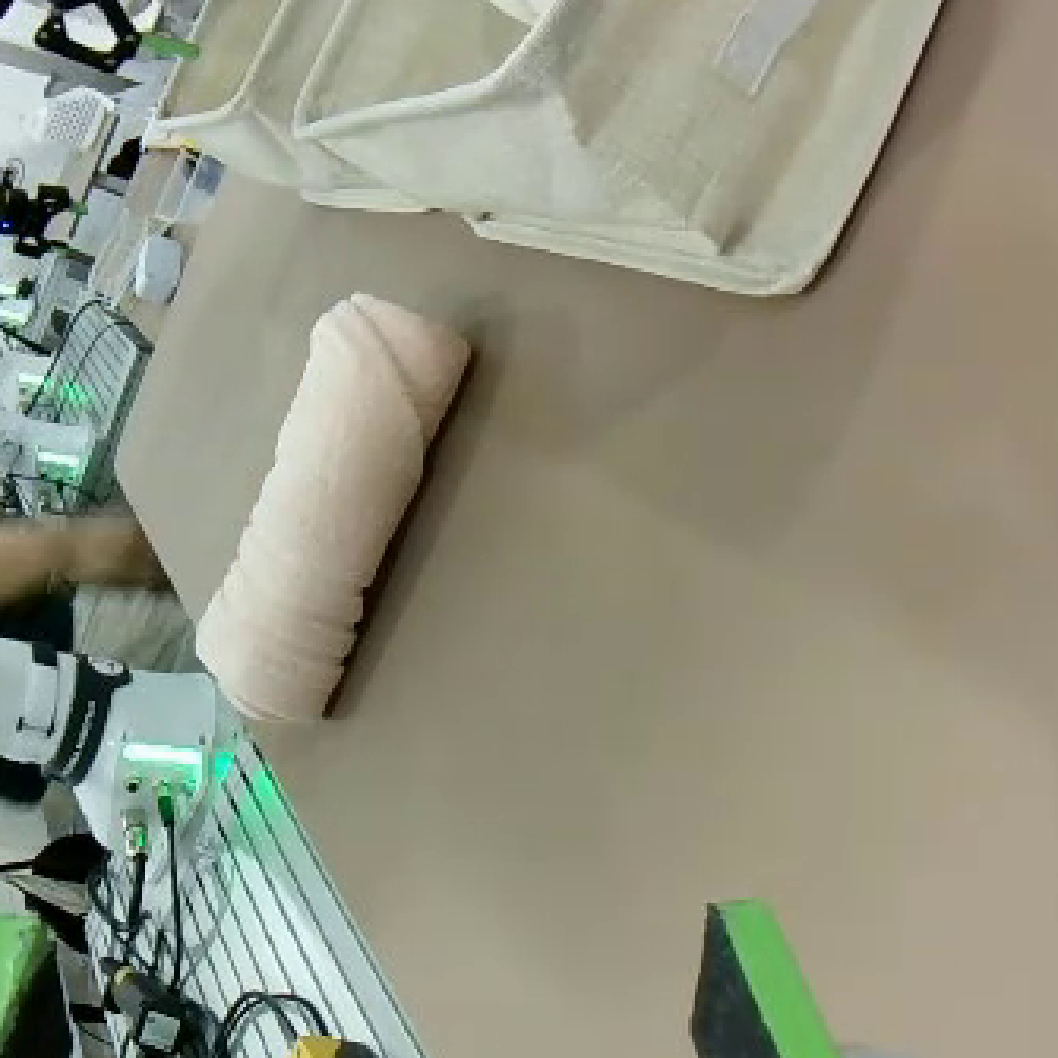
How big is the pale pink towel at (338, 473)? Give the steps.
Physical size ≈ 21.1 cm
Opposite edges: (243, 710), (404, 312)
Apparent size = √((404 − 243)² + (710 − 312)²) = 429 px
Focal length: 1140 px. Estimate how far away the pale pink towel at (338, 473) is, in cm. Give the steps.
Distance = focal length × physical size ÷ apparent size = 1140 × 21.1 ÷ 429 = 56.1 cm
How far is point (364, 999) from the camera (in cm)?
76.9
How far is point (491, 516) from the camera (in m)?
0.507
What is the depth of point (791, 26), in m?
0.316
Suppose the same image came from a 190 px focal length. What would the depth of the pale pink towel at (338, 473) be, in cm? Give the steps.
Distance = focal length × physical size ÷ apparent size = 190 × 21.1 ÷ 429 = 9.3 cm
